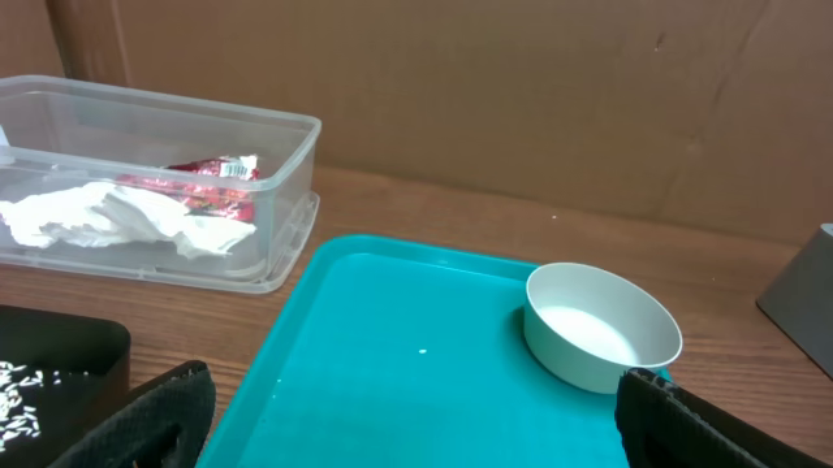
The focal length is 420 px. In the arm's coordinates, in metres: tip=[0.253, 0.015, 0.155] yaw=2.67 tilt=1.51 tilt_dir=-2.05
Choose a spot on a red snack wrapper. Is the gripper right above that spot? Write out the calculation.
Red snack wrapper: at (210, 200)
Going straight down, the gripper lands: below the picture
Offset right in the picture ≈ -0.148 m
Offset up in the picture ≈ 0.224 m
Picture right, in the arm's axes = (cos(yaw), sin(yaw)) = (cos(2.67), sin(2.67)) = (-0.891, 0.454)
Picture up, in the arm's axes = (-sin(yaw), cos(yaw)) = (-0.454, -0.891)
Move = offset right × picture right + offset up × picture up = -0.148 × (-0.891, 0.454) + 0.224 × (-0.454, -0.891) = (0.030, -0.267) m
Target = tip + move = (0.253, 0.015) + (0.030, -0.267) = (0.283, -0.252) m
Length of the move = √(0.030² + (-0.267)²) = 0.269 m
Lined up (within 0.02 m)? 0.269 ≥ 0.02, so no
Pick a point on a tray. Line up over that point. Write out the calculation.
Tray: at (397, 381)
Going straight down, the gripper lands: below the picture
Offset right in the picture ≈ 0.012 m
Offset up in the picture ≈ 0.142 m
Picture right, in the arm's axes = (cos(yaw), sin(yaw)) = (cos(2.67), sin(2.67)) = (-0.891, 0.454)
Picture up, in the arm's axes = (-sin(yaw), cos(yaw)) = (-0.454, -0.891)
Move = offset right × picture right + offset up × picture up = 0.012 × (-0.891, 0.454) + 0.142 × (-0.454, -0.891) = (-0.075, -0.121) m
Target = tip + move = (0.253, 0.015) + (-0.075, -0.121) = (0.178, -0.106) m
Length of the move = √((-0.075)² + (-0.121)²) = 0.142 m
Lined up before the move (within 0.02 m)? 0.142 ≥ 0.02, so no
